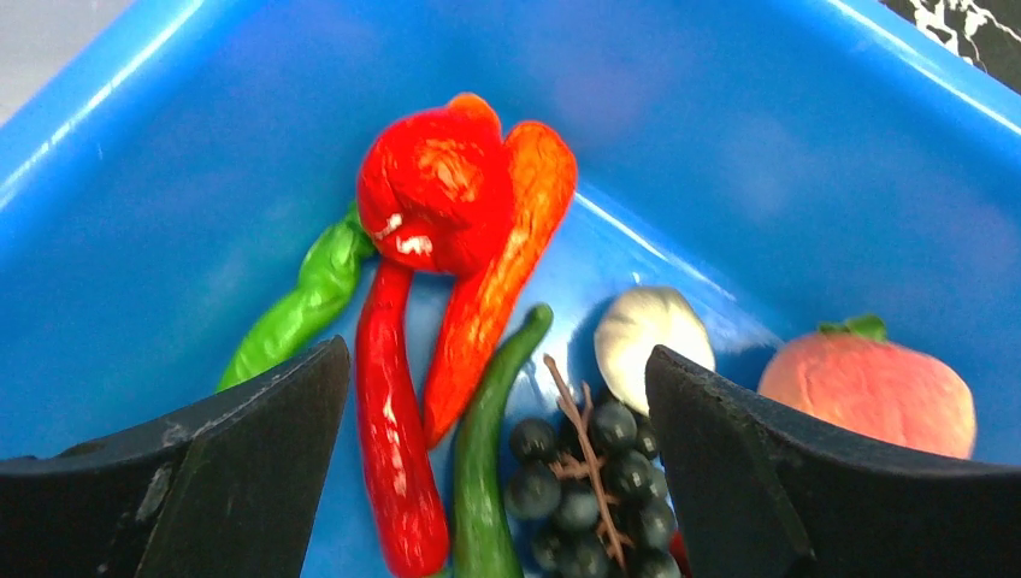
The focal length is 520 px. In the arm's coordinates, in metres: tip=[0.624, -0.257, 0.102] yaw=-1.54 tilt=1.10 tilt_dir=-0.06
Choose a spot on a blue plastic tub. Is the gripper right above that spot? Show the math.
Blue plastic tub: pixel (796, 143)
Going straight down, the gripper lands at: (474, 373)
Gap right in the picture ~ 0.102 m
Gap up in the picture ~ 0.073 m
Picture right, in the arm's axes = (cos(yaw), sin(yaw)) = (cos(-1.54), sin(-1.54)) = (0.031, -1.000)
Picture up, in the arm's axes = (-sin(yaw), cos(yaw)) = (1.000, 0.031)
Move = gap right * picture right + gap up * picture up = 0.102 * (0.031, -1.000) + 0.073 * (1.000, 0.031) = (0.076, -0.100) m
New position = tip + move = (0.624, -0.257) + (0.076, -0.100) = (0.700, -0.357) m
Distance to move = sqrt(0.076**2 + (-0.100)**2) = 0.126 m
Lined up (within 0.02 m)? 0.126 >= 0.02, so no
